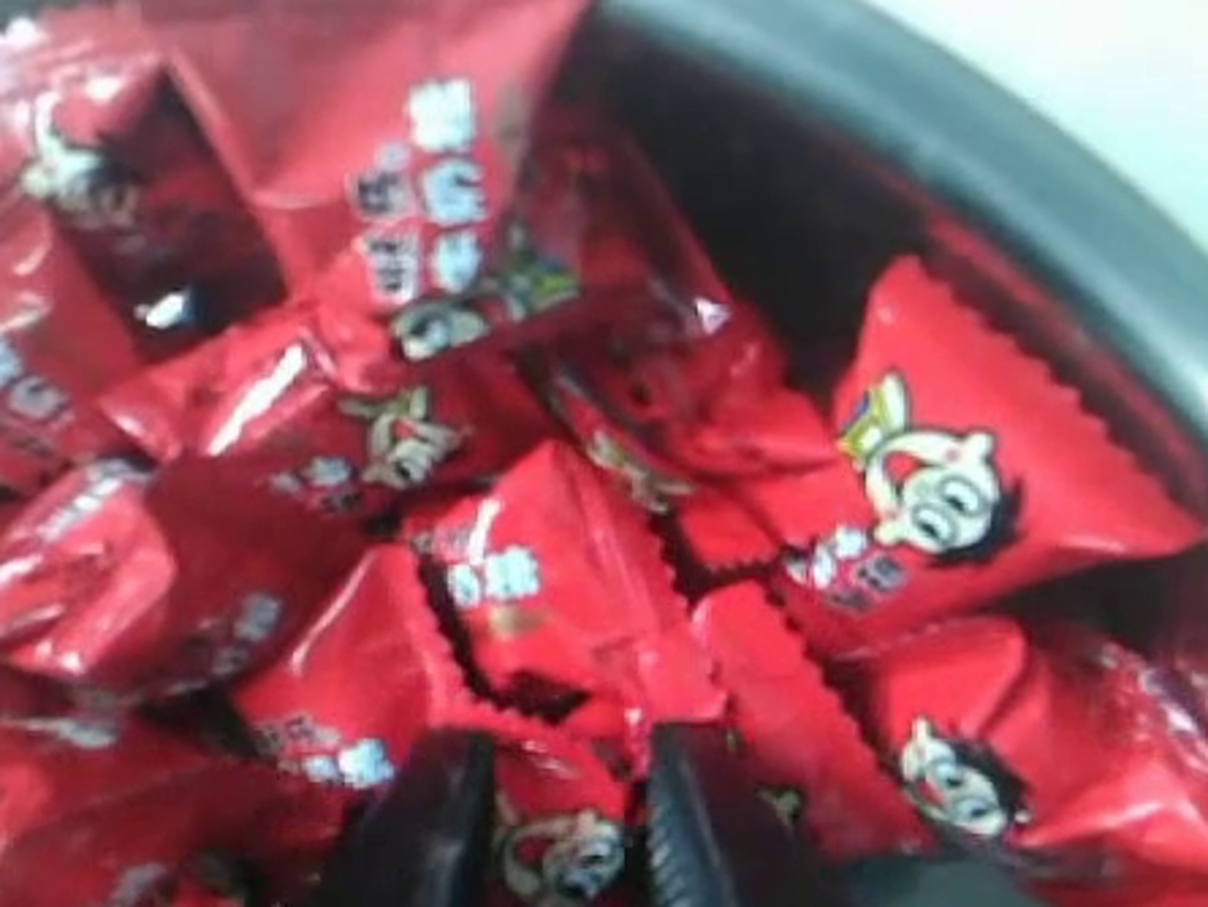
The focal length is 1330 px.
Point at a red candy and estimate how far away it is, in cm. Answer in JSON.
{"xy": [1043, 745], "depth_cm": 11.3}
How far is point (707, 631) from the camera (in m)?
0.12
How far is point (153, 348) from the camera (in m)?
0.12
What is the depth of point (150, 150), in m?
0.12
